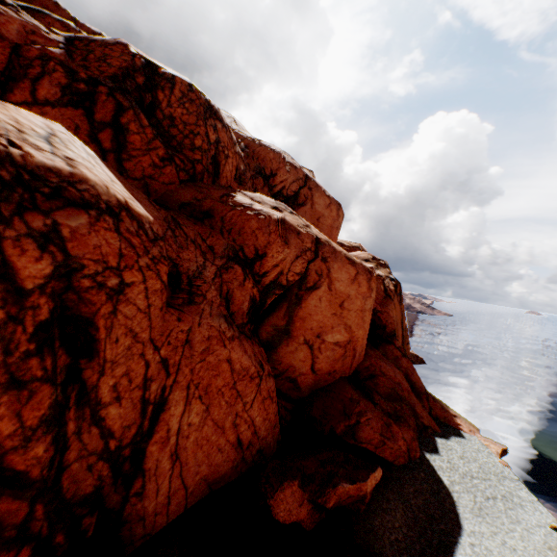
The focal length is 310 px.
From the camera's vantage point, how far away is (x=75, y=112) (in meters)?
13.9

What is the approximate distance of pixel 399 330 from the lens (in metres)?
35.3

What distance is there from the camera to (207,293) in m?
13.7

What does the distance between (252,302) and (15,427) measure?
11.5 m

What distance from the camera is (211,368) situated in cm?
1255

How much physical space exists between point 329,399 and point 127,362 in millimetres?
14980

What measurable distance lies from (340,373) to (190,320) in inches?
557

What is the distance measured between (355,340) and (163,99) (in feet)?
65.1

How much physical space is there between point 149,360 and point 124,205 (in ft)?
16.0

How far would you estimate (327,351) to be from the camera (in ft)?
70.7

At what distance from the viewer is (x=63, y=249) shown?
678cm

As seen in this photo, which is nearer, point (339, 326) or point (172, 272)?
point (172, 272)

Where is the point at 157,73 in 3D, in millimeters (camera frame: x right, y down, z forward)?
(-6666, -11269, 16910)

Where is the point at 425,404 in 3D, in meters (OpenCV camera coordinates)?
(13.26, 11.35, 27.75)

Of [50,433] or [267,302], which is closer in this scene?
[50,433]

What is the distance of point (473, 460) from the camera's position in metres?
21.8

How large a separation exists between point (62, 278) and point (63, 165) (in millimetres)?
2748

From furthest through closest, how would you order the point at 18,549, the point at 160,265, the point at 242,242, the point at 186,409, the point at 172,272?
the point at 242,242
the point at 172,272
the point at 186,409
the point at 160,265
the point at 18,549

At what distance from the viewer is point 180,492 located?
1129 centimetres

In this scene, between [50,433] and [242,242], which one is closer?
[50,433]

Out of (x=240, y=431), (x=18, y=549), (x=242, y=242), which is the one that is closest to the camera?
(x=18, y=549)

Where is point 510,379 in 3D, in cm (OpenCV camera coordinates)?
(3682, 1603, 4888)

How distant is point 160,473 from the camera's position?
34.8 feet
